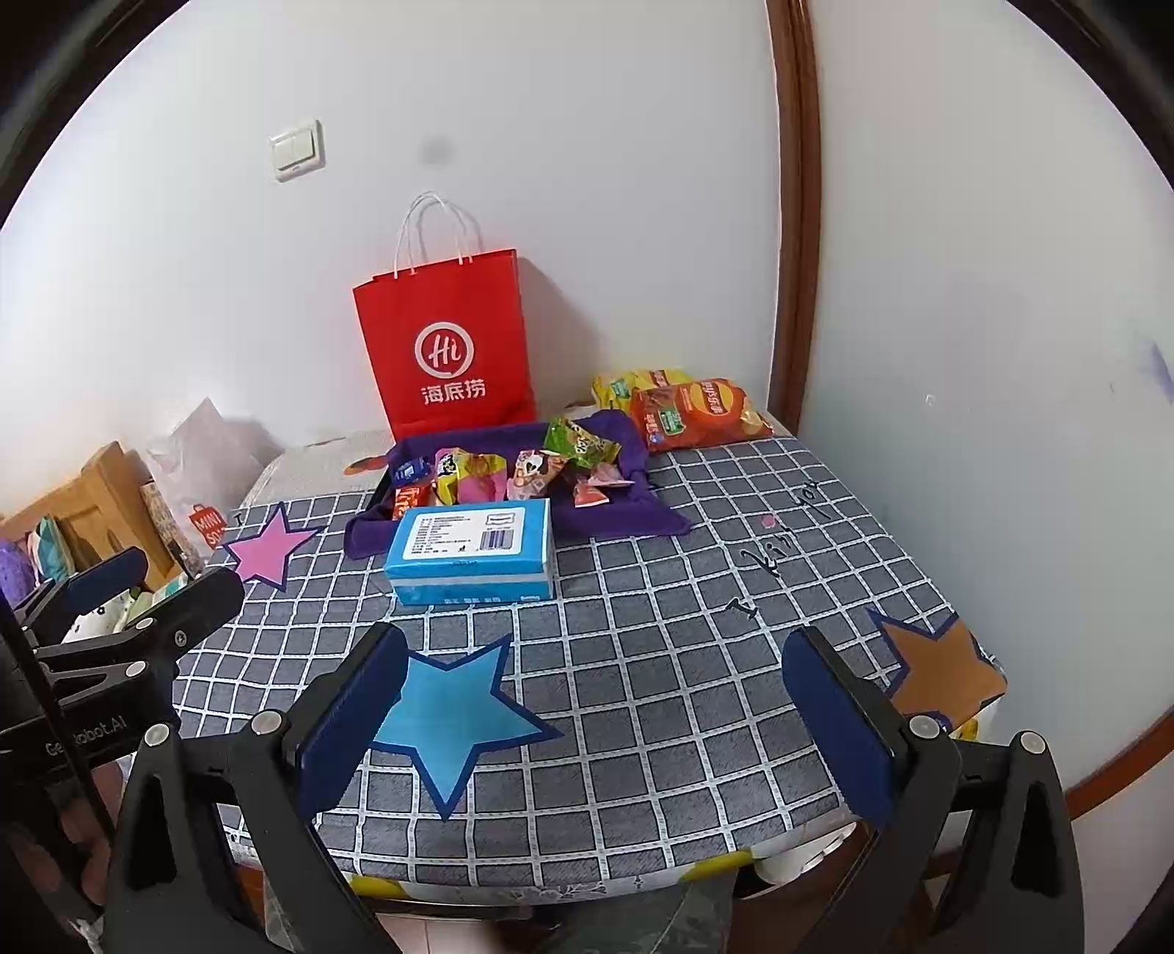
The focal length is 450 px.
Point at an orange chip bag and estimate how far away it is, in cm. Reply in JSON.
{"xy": [706, 412], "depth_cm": 61.2}
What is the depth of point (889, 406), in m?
0.563
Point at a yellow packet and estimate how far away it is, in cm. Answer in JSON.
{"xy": [613, 389], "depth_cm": 67.5}
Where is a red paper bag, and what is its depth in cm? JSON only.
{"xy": [442, 326], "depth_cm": 55.4}
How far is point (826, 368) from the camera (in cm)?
70.0
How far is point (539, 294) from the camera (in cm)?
66.1
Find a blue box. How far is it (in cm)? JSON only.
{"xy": [467, 551], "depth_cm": 39.3}
